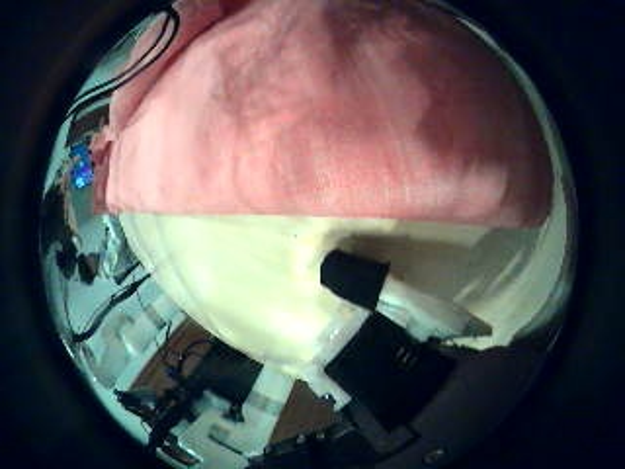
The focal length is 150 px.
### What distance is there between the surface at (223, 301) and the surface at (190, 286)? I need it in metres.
It comes to 0.079 metres.

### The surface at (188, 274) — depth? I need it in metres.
That's 0.144 metres.

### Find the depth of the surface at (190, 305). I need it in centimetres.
It's 23.7 centimetres away.

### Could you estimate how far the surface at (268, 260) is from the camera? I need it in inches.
About 3.2 inches from the camera.

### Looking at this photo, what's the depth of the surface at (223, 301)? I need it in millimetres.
The surface at (223, 301) sits about 137 millimetres away.

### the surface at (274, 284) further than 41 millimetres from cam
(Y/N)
Y

